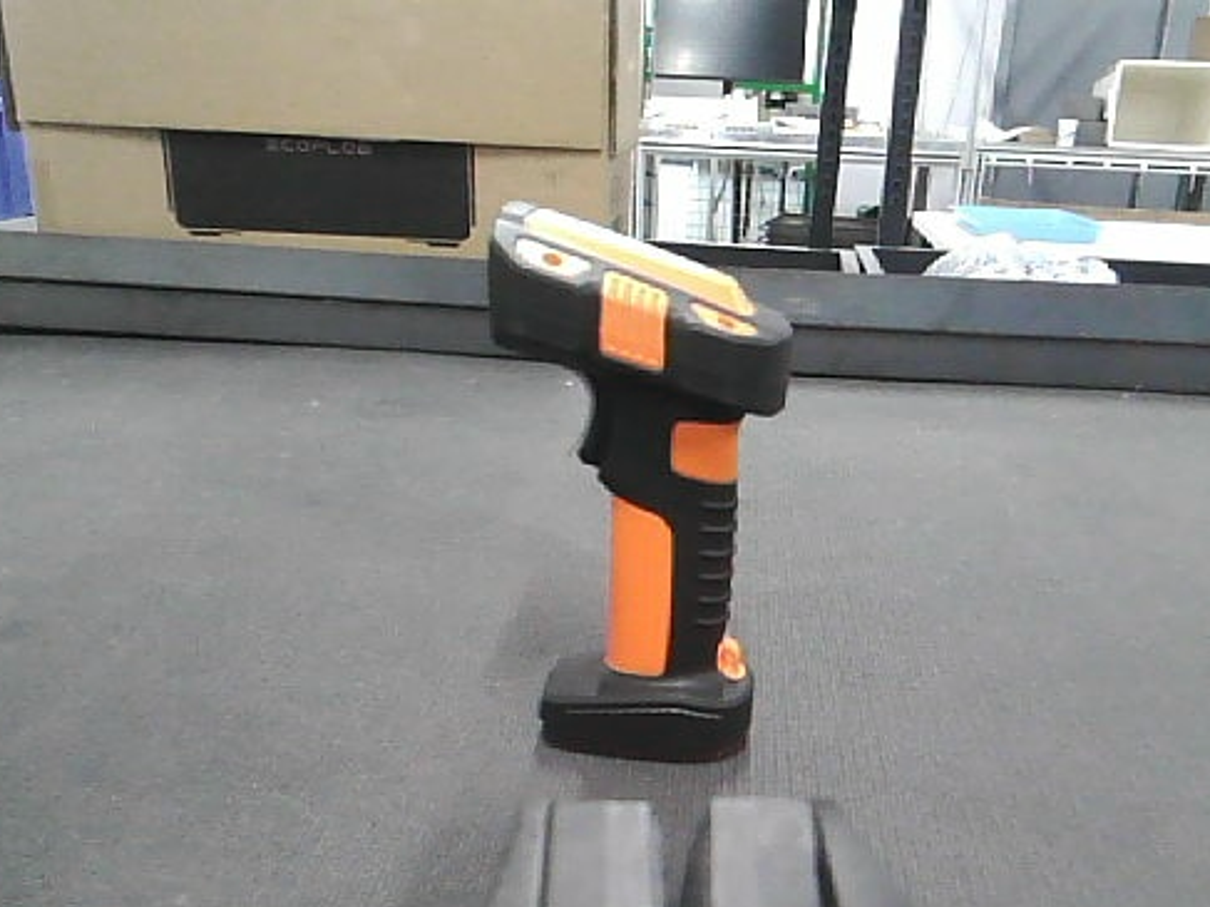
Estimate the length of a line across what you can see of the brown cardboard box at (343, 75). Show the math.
Real span ~ 49.9 cm
Endpoints: (8, 75), (639, 75)
Span in pixels = 639 - 8 = 631 px
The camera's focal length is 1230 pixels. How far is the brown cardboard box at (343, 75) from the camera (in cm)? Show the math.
Depth = focal length * real span / span in pixels = 1230 * 49.9 / 631 = 97.3 cm
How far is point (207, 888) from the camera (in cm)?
37.0
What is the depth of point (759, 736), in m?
0.464
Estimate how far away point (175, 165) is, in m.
1.010
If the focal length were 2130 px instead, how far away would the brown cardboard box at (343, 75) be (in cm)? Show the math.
Depth = focal length * real span / span in pixels = 2130 * 49.9 / 631 = 168.4 cm
